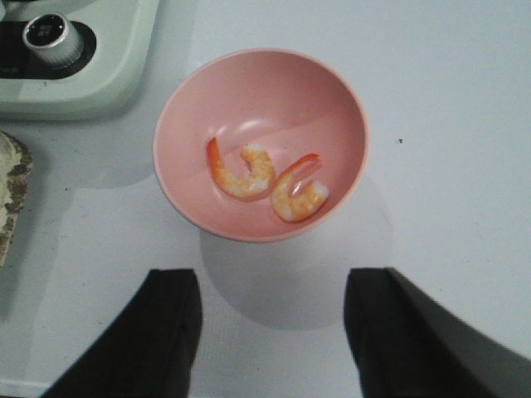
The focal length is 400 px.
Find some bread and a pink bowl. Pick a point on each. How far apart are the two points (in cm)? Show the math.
Bread: pixel (15, 157), depth: about 28.6 cm
Pink bowl: pixel (275, 99), depth: about 30.7 cm
Offset across the image: about 18.8 cm
Depth offset = 30.7 - 28.6 = 2.1 cm
Total distance = sqrt(offset across the image^2 + depth offset^2) = sqrt(18.8^2 + 2.1^2) = 18.9 cm
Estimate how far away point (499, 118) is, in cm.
31.4
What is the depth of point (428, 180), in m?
0.30
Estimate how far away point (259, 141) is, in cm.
31.3
